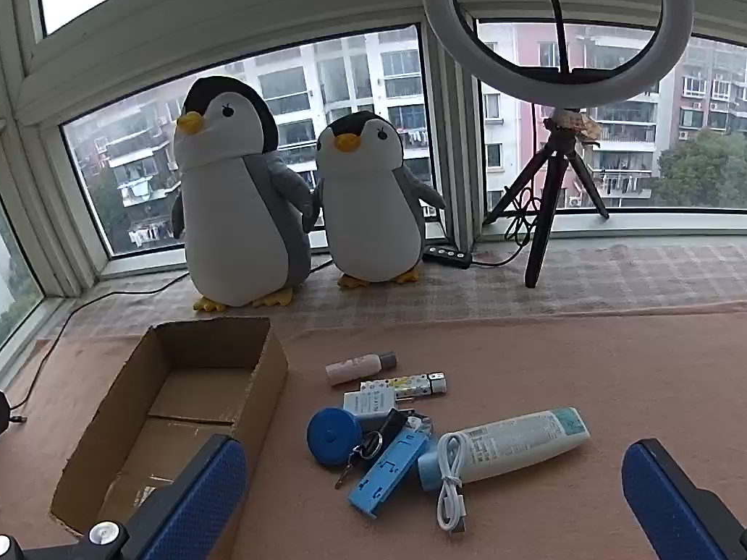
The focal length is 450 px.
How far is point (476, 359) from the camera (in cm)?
44.9
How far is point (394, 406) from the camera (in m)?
0.38
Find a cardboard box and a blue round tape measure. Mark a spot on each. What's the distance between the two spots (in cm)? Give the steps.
Cardboard box: pixel (190, 380), depth ≈ 44.8 cm
Blue round tape measure: pixel (335, 433), depth ≈ 36.0 cm
Difference in the image plane ≈ 19.3 cm
Depth difference = 44.8 - 36.0 = 8.8 cm
Straight-line distance = √(difference in the image plane² + depth difference²) = √(19.3² + 8.8²) = 21.2 cm
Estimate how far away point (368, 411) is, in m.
0.38
